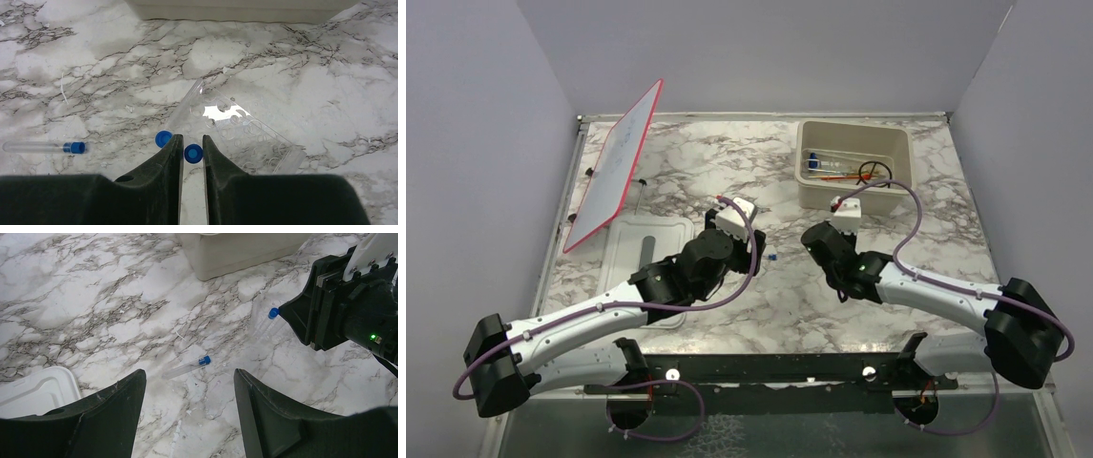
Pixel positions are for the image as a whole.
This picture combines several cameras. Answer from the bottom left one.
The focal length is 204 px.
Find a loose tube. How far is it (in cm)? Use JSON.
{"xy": [185, 368], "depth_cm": 34.8}
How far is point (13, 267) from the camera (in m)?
0.405
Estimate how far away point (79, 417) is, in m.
0.065
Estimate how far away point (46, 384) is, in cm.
31.3
